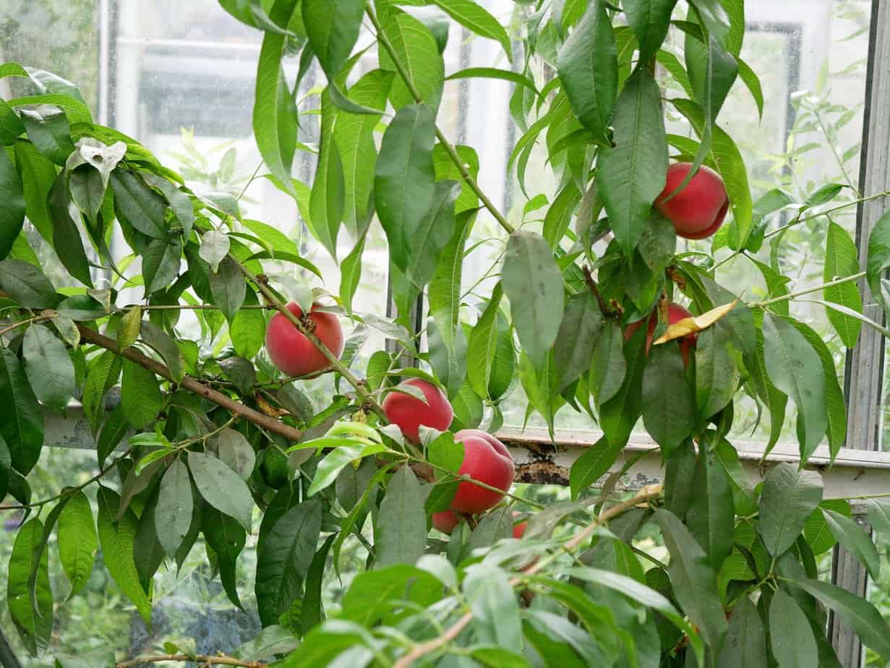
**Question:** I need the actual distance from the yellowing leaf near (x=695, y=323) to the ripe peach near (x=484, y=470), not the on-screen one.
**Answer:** about 1 foot

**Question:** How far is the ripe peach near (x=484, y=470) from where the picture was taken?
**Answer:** about 4 feet

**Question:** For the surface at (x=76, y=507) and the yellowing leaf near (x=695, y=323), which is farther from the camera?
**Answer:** the surface at (x=76, y=507)

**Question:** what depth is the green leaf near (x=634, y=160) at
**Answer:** about 4 feet

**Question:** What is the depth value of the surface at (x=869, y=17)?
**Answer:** about 6 feet

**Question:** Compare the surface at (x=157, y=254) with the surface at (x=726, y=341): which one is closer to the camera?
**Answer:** the surface at (x=726, y=341)

